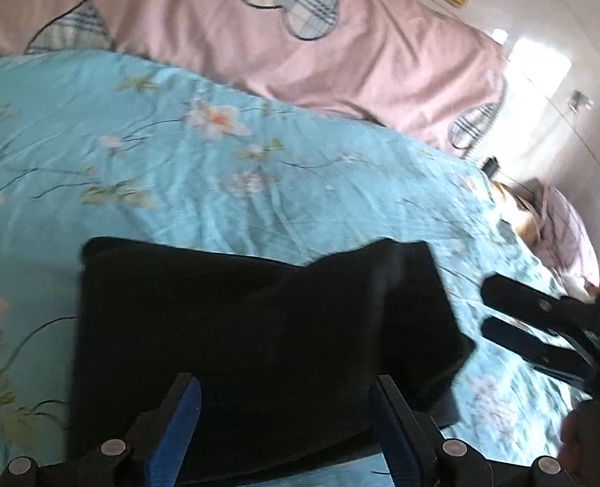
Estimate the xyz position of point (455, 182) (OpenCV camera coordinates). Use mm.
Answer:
(347, -146, 707)

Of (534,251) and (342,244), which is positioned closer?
(342,244)

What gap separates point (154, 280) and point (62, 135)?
30.9cm

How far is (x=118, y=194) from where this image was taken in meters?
0.310

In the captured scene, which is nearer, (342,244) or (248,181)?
(342,244)

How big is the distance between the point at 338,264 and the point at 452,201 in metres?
0.490

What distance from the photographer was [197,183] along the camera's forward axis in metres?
0.375

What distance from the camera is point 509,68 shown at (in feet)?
3.039

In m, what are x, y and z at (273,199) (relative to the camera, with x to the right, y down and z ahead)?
(-0.030, -0.052, 0.398)

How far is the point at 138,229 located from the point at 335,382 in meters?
0.227

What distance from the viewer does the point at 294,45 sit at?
1.872ft

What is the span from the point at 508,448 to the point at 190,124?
0.550 m

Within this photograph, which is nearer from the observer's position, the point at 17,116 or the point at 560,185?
the point at 17,116

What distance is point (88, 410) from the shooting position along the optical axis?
12.8cm

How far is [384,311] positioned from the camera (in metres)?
0.188

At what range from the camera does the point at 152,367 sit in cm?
15.1

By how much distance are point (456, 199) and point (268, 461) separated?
1.981 feet

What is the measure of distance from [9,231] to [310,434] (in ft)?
0.972

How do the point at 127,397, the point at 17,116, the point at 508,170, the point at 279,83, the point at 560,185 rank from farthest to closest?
the point at 560,185 → the point at 508,170 → the point at 279,83 → the point at 17,116 → the point at 127,397

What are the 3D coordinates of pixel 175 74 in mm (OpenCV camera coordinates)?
(-208, -301, 515)

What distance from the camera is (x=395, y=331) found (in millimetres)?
184

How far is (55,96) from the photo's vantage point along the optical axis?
1.253ft

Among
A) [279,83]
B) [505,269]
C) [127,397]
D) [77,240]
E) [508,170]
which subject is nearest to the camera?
[127,397]
